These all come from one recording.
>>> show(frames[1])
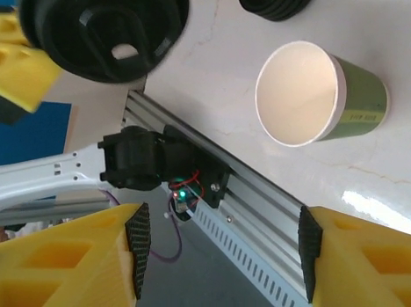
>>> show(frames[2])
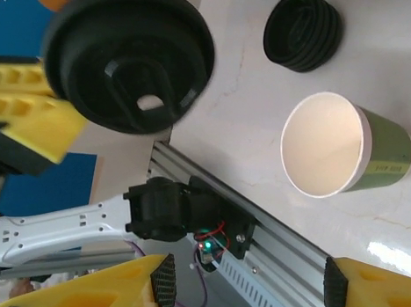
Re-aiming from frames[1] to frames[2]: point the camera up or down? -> up
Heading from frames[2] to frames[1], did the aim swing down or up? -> down
